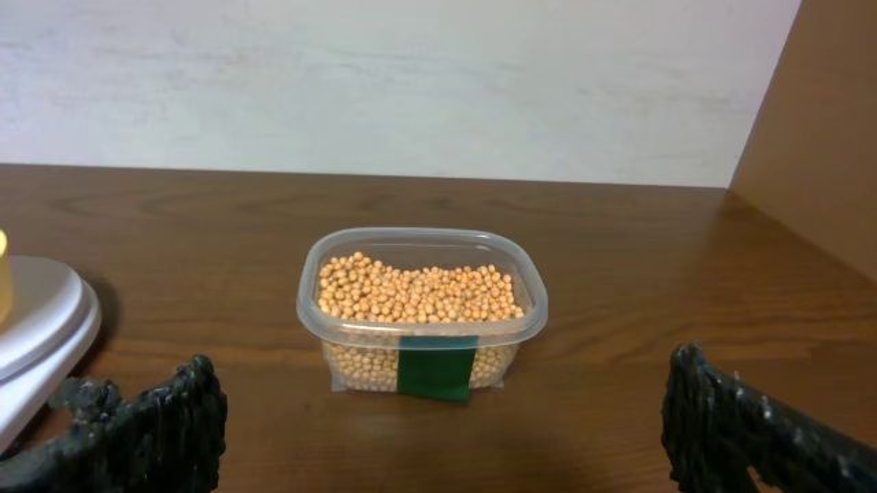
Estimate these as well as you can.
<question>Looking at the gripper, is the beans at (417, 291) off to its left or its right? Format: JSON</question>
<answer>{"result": "left"}</answer>
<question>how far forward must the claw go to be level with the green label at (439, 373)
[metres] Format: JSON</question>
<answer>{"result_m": 0.150}</answer>
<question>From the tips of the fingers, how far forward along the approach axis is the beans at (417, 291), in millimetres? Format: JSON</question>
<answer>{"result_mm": 191}</answer>
